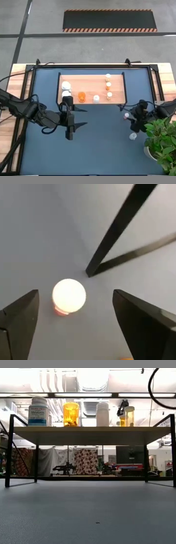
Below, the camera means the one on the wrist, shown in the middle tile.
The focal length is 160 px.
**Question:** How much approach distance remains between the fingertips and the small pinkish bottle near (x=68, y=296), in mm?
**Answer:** About 6mm.

